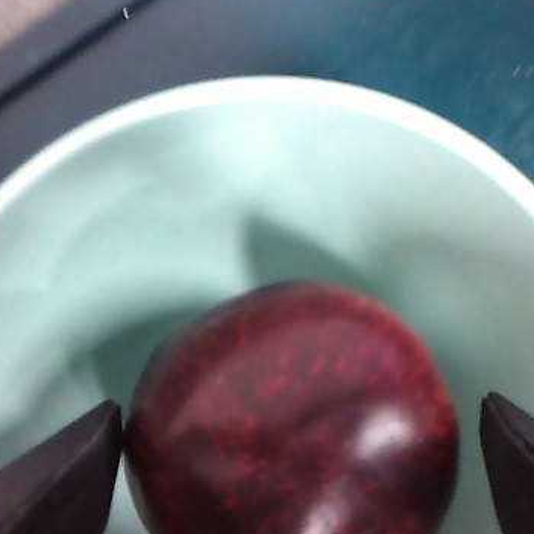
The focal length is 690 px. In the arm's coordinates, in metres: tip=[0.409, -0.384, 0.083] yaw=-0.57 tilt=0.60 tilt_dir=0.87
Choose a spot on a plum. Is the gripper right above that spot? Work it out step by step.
Plum: at (293, 440)
Where the gripper would land: (309, 416)
Error right in the picture ≈ -0.004 m
Error up in the picture ≈ -0.003 m
Picture right, in the arm's axes = (cos(yaw), sin(yaw)) = (cos(-0.57), sin(-0.57)) = (0.842, -0.540)
Picture up, in the arm's axes = (-sin(yaw), cos(yaw)) = (0.540, 0.842)
Move = error right * picture right + error up * picture up = -0.004 * (0.842, -0.540) + (-0.003) * (0.540, 0.842) = (-0.005, 0.000) m
Target = tip + move = (0.409, -0.384) + (-0.005, 0.000) = (0.404, -0.384) m
Distance to move = sqrt((-0.005)^2 + 0.000^2) = 0.005 m
Lined up (within 0.02 m)? 0.005 < 0.02, so yes
